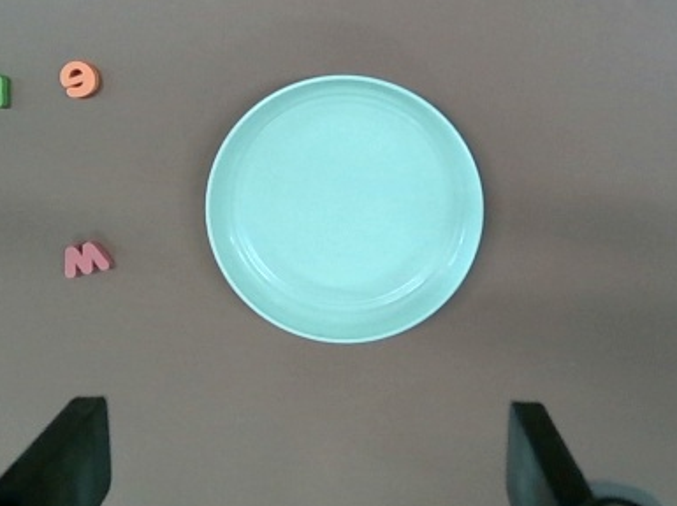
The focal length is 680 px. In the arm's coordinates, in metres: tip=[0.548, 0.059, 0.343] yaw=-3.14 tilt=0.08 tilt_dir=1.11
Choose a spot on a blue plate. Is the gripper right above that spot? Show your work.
Blue plate: at (345, 201)
Going straight down, the gripper lands at: (355, 166)
Error right in the picture ≈ -0.008 m
Error up in the picture ≈ -0.026 m
Picture right, in the arm's axes = (cos(yaw), sin(yaw)) = (cos(-3.14), sin(-3.14)) = (-1.000, -0.002)
Picture up, in the arm's axes = (-sin(yaw), cos(yaw)) = (0.002, -1.000)
Move = error right * picture right + error up * picture up = -0.008 * (-1.000, -0.002) + (-0.026) * (0.002, -1.000) = (0.008, 0.026) m
Target = tip + move = (0.548, 0.059) + (0.008, 0.026) = (0.556, 0.085) m
Distance to move = sqrt(0.008^2 + 0.026^2) = 0.027 m
Lined up (within 0.02 m)? 0.027 >= 0.02, so no
